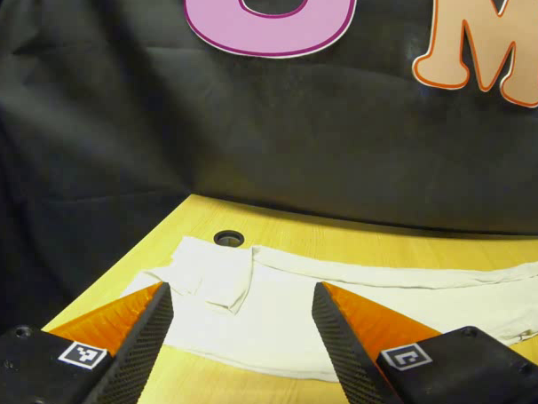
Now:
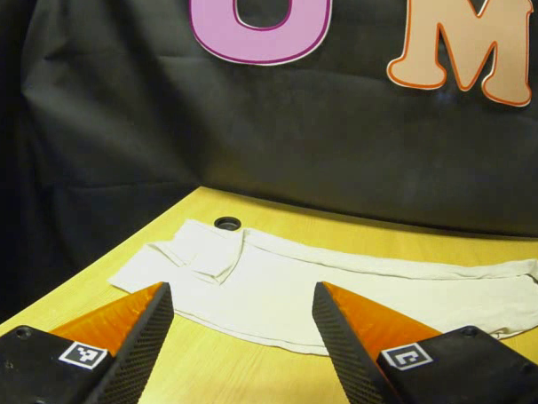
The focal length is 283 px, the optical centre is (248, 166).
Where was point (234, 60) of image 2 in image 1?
[238, 52]
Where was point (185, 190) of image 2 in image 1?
[174, 199]
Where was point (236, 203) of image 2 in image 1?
[235, 213]
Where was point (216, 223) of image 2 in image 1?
[215, 238]
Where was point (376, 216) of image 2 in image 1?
[388, 222]
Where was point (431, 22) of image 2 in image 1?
[457, 18]
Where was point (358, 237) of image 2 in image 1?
[372, 246]
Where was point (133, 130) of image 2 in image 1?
[115, 134]
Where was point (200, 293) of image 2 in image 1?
[207, 321]
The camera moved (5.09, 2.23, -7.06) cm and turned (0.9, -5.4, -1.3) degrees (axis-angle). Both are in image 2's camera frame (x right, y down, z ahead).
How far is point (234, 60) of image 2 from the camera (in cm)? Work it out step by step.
Match in image 1: (238, 52)
Lens distortion: too large to triangulate
Depth ≈ 48.9 cm
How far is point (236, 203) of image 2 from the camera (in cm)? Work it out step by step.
Match in image 1: (235, 213)
Lens distortion: too large to triangulate
Depth ≈ 62.0 cm
